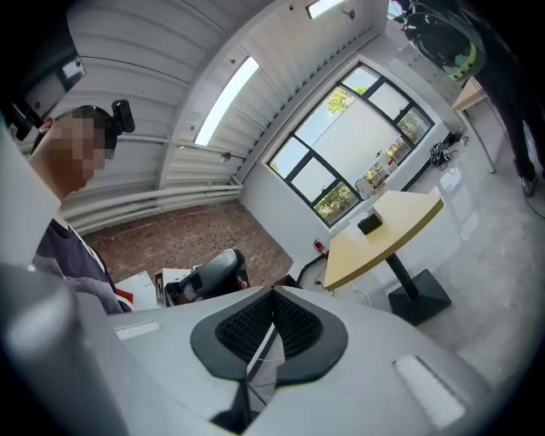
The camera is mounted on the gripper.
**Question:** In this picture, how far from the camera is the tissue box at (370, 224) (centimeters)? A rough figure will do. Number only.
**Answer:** 55

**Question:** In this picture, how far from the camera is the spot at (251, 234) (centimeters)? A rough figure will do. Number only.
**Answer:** 264

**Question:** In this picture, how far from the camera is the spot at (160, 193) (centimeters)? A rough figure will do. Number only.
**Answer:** 131

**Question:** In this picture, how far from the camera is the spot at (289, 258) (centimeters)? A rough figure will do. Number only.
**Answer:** 292

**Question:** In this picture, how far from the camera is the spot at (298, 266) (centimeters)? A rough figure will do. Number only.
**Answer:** 288

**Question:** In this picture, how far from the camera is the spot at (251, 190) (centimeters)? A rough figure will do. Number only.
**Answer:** 301

